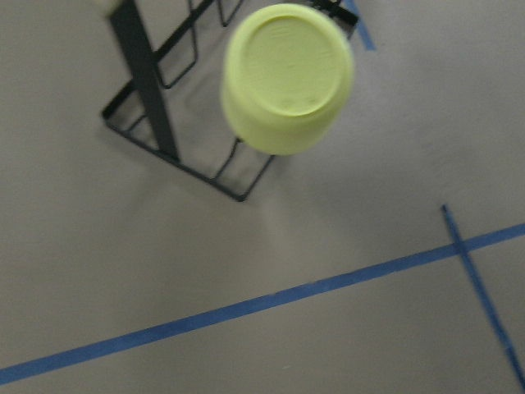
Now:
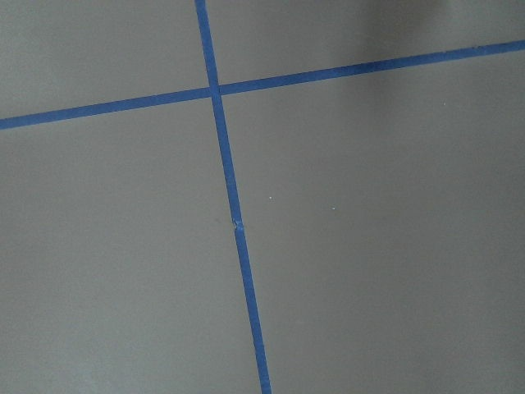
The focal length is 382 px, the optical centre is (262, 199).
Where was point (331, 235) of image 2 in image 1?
out of view
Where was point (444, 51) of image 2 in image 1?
[272, 293]
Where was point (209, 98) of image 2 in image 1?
out of view
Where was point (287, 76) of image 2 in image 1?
[51, 357]
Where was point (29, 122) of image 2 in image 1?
out of view
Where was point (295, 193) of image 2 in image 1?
out of view
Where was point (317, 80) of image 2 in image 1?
[95, 357]
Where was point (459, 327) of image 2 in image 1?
out of view
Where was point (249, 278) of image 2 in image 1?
out of view
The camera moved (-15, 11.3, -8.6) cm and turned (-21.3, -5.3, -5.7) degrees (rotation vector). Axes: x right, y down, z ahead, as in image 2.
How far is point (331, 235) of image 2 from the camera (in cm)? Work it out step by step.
In image 1: out of view, so can't triangulate
Depth by eye ≈ 39.2 cm
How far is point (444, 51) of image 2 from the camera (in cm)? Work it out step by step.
In image 1: (272, 293)
Lens distortion: small
Without the rotation = (272, 293) rotated by (21.3, 5.3, 5.7) degrees = (305, 151)
Disparity in x = 305 − 444 = -139 px
Pixels from centre = 305 − 262 = 43 px
Depth = (focal length × move right − pixels from centre × move ahead) ÷ disparity = (382 × (-15) − 43 × (-8.6)) ÷ (-139) = (-5730 − (-369.8)) ÷ (-139) = -5360.2 ÷ (-139) = 38.6 cm
